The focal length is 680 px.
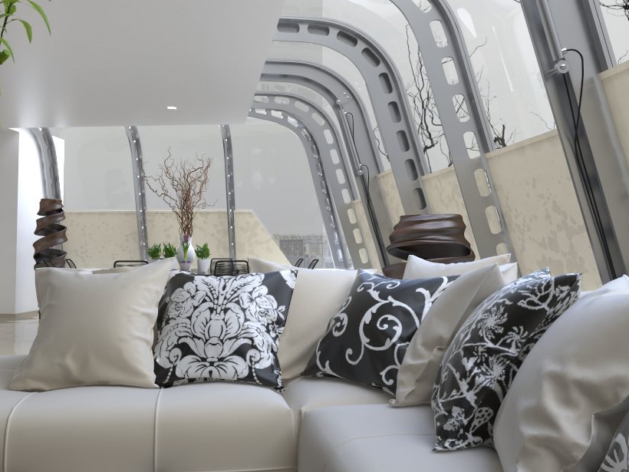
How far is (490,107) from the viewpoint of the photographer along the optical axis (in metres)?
4.97

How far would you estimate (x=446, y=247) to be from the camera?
4646mm

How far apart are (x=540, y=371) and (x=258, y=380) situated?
4.37ft

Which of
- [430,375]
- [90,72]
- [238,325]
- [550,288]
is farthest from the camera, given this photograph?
[90,72]

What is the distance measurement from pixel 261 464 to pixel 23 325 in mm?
8072

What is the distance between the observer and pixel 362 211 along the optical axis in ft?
30.5

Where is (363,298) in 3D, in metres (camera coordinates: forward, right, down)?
(2.64, 0.19, 0.24)

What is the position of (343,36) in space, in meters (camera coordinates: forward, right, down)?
(6.69, 0.29, -1.98)

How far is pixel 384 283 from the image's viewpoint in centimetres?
268

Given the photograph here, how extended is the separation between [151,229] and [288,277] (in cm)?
930

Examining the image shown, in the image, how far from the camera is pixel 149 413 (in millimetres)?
2256

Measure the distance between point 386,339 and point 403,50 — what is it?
4.34 meters

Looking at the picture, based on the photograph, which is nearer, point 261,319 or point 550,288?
point 550,288

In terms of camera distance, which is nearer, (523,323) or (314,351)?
(523,323)

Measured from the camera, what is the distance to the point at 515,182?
480cm

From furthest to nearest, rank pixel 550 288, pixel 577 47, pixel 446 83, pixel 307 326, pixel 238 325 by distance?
pixel 446 83
pixel 577 47
pixel 307 326
pixel 238 325
pixel 550 288

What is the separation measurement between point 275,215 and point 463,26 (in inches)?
273

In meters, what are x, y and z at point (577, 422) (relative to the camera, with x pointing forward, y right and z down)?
(1.31, 0.50, 0.36)

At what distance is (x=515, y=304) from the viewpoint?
1747mm

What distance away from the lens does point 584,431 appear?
1.29 meters

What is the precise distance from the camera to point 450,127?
5.14 metres

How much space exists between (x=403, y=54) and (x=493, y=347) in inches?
195
